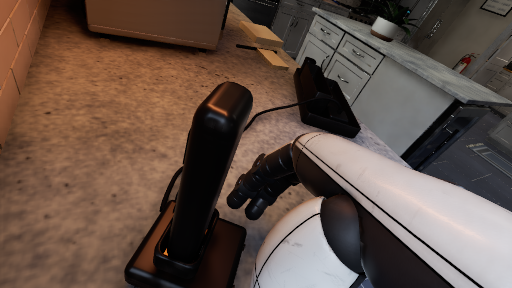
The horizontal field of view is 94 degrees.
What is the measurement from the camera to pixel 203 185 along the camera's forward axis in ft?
0.437

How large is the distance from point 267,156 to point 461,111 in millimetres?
1704

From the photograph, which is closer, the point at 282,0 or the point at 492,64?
the point at 282,0

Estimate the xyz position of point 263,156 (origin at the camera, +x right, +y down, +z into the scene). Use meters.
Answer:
(0.007, 0.012, 0.225)

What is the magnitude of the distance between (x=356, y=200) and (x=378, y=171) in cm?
1.5

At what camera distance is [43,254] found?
20.0 cm

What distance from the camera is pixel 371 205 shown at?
0.088 m

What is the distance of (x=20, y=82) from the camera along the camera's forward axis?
0.320 m

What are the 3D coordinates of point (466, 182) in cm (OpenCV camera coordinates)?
(229.8, 42.0, 261.0)

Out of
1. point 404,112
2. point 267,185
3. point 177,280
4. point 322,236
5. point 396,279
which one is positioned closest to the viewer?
point 396,279

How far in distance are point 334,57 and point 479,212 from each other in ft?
7.459

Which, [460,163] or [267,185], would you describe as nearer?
[267,185]

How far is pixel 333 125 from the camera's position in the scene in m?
0.504

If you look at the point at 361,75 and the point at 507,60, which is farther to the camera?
the point at 507,60

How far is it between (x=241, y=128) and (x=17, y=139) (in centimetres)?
30.1

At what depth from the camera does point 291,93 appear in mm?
607

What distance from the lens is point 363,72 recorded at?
74.04 inches

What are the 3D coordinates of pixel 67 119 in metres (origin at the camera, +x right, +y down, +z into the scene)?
(-0.247, -0.032, 0.314)

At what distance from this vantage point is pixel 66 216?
0.227m

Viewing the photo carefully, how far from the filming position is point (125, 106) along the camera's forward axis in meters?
0.369

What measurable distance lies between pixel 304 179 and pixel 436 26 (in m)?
5.791

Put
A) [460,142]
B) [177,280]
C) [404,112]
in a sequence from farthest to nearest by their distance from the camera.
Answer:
1. [460,142]
2. [404,112]
3. [177,280]

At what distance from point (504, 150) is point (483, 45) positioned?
1.983 m
